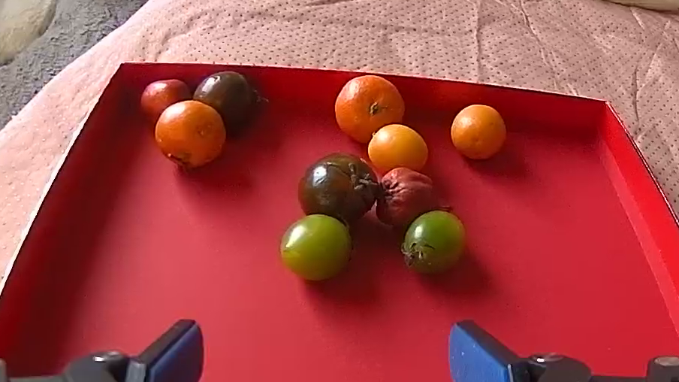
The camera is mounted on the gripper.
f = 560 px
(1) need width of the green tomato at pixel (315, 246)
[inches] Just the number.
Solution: 1.3
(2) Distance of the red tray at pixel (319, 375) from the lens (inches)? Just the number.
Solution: 9.1
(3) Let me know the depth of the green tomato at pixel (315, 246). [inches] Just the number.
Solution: 9.8
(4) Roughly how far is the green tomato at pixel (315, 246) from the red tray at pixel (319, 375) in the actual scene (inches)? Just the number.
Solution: 2.3
